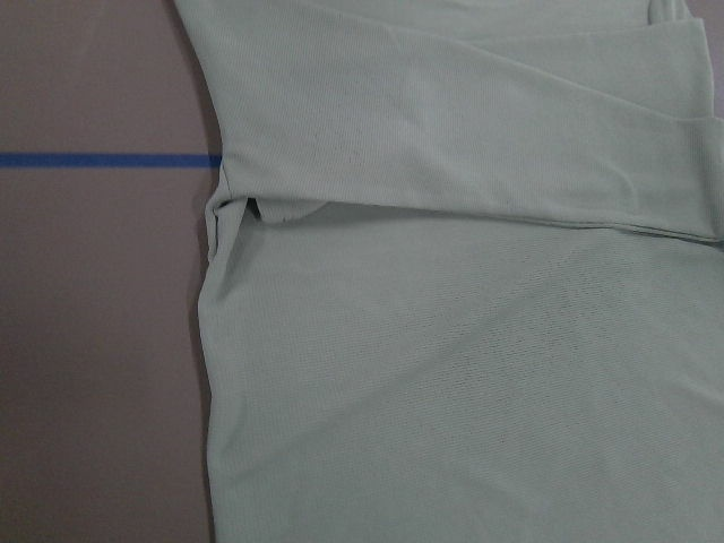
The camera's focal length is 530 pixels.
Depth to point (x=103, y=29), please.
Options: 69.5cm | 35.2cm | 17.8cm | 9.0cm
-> 35.2cm
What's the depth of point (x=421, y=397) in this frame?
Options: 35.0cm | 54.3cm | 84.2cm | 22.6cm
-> 35.0cm
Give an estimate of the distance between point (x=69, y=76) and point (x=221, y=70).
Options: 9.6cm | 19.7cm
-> 9.6cm
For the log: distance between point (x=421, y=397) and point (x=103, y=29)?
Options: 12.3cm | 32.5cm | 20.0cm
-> 32.5cm
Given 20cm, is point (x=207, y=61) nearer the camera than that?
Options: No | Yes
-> No
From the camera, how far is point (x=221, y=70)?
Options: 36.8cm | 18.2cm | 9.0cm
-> 36.8cm
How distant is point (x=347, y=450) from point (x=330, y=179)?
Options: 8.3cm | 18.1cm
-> 18.1cm
